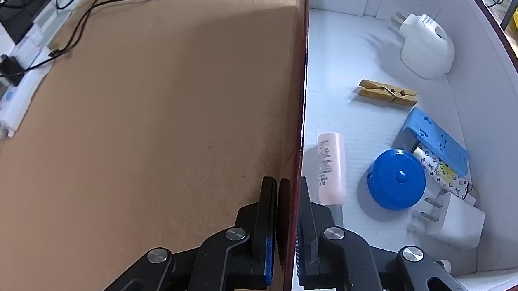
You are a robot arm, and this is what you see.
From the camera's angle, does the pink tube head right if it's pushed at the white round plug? yes
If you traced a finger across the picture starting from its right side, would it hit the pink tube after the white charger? yes
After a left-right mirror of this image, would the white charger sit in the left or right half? left
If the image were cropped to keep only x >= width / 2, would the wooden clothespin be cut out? no
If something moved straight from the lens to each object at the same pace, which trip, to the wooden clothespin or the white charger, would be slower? the wooden clothespin
